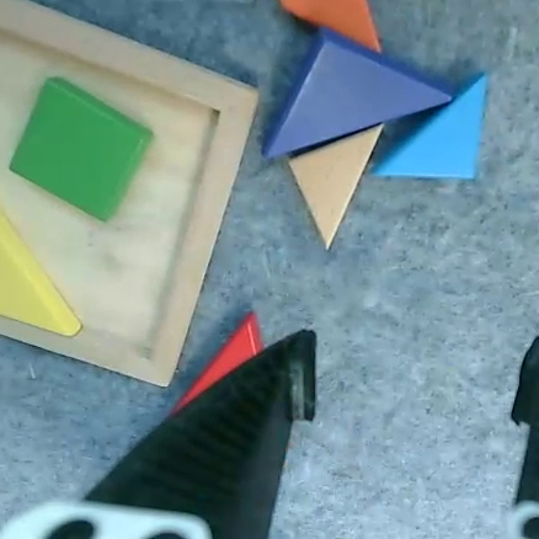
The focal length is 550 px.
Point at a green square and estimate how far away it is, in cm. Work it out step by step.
Position in the image: (81, 150)
Opposite edges: (54, 193), (103, 104)
Span in the image = √((103 - 54)² + (193 - 104)²) = 102 px
Actual span ≈ 3.5 cm
Depth = focal length × actual span / span in the image = 550 × 3.5 / 102 = 18.9 cm
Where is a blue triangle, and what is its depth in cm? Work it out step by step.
Position in the image: (442, 150)
Opposite edges: (427, 122), (473, 175)
Span in the image = √((473 - 427)² + (175 - 122)²) = 70 px
Actual span ≈ 2.4 cm
Depth = focal length × actual span / span in the image = 550 × 2.4 / 70 = 18.9 cm
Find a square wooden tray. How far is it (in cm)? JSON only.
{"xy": [131, 271], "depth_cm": 20.7}
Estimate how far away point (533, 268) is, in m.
0.205
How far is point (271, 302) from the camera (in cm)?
21.2
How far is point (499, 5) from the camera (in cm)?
17.5
